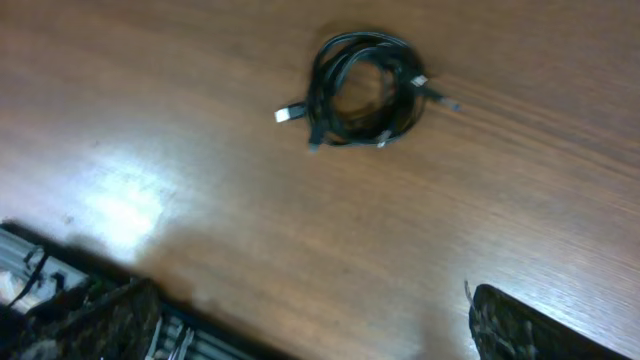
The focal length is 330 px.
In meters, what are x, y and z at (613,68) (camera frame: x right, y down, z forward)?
(0.246, -0.093, 0.268)

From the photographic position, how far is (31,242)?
0.442 meters

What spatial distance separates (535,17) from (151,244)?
47.7 centimetres

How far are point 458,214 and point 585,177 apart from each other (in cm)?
11.0

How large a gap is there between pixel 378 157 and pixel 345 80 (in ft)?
0.274

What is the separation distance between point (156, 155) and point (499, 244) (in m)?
0.389

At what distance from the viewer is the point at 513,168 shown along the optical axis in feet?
0.976

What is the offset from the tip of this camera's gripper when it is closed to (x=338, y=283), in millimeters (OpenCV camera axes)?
(24, 80, 263)

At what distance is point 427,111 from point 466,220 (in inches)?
4.42

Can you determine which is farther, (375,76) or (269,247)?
(269,247)

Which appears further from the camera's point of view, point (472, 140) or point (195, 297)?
point (195, 297)

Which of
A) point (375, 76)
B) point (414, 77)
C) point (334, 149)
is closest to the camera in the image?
point (414, 77)

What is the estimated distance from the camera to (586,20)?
10.52 inches

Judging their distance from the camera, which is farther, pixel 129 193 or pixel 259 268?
pixel 129 193

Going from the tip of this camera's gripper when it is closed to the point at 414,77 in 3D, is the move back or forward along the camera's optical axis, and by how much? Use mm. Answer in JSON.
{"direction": "forward", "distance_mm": 194}

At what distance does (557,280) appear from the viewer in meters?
0.303

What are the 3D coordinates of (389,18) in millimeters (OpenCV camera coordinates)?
(68, -152, 304)

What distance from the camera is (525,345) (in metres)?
0.071

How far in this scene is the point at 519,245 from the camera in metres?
0.306

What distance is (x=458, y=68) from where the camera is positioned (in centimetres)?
29.6

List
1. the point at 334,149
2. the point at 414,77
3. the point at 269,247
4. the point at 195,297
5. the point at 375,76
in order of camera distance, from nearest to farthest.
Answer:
the point at 414,77
the point at 375,76
the point at 334,149
the point at 269,247
the point at 195,297

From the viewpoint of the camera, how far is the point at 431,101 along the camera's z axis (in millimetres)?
306

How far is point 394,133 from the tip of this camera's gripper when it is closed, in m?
0.239

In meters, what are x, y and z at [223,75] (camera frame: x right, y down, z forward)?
(-0.102, -0.114, 0.354)

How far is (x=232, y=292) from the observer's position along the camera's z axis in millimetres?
395

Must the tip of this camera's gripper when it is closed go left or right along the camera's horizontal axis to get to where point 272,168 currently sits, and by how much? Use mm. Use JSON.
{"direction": "left", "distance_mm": 49}

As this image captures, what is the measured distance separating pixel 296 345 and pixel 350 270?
0.393 feet
